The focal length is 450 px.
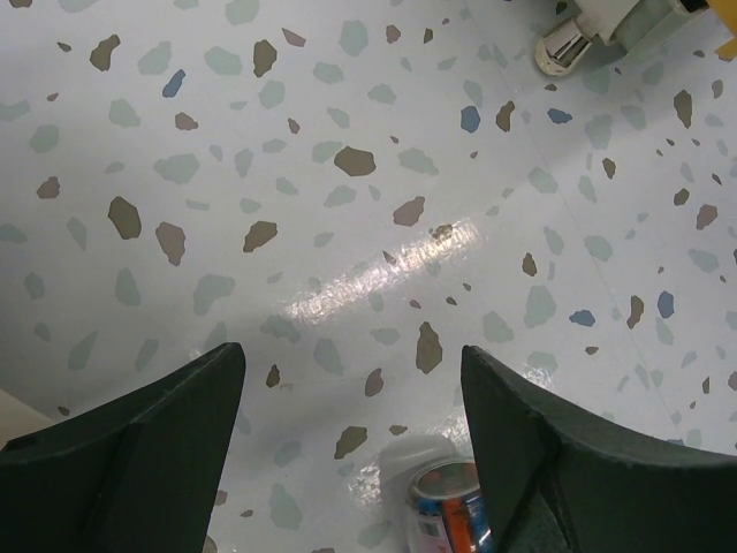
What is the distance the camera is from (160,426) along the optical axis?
0.292ft

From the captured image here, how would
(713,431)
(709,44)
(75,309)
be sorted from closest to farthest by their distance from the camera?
(75,309)
(713,431)
(709,44)

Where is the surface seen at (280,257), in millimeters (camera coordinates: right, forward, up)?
(-46, 218, 11)

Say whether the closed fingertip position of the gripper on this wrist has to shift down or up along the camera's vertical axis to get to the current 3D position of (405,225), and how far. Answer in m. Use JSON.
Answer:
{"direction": "up", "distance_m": 0.053}

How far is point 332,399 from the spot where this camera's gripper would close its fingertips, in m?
0.07

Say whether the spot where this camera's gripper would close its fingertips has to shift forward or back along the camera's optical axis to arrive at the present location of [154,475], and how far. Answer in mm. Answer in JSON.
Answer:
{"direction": "back", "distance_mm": 62}

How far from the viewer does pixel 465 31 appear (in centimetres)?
25.5

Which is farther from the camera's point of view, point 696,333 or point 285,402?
point 696,333

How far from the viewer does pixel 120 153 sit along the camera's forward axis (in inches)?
8.18

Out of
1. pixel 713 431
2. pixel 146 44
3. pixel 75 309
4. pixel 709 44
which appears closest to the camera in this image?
pixel 75 309

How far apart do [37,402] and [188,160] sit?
0.408ft

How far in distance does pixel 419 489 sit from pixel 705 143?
0.903 ft

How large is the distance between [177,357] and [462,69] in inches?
8.38

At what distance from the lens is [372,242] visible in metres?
0.23

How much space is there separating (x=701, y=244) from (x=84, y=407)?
34.4 centimetres

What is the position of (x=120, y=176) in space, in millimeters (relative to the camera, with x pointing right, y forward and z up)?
(-119, 207, 48)

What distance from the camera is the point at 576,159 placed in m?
0.26

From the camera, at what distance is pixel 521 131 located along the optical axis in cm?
25.5

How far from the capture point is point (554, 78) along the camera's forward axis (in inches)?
10.40

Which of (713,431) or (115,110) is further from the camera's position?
(713,431)

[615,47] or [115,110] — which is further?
[615,47]

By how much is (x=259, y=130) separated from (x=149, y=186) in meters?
0.06

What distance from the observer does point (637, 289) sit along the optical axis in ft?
0.85

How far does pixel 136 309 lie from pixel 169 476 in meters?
0.13

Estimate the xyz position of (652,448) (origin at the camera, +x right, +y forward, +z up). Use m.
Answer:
(0.042, 0.068, -0.026)

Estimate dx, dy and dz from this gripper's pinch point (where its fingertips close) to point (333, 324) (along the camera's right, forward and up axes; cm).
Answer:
(-1.3, 7.1, 0.3)

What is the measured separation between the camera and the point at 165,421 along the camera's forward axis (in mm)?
91
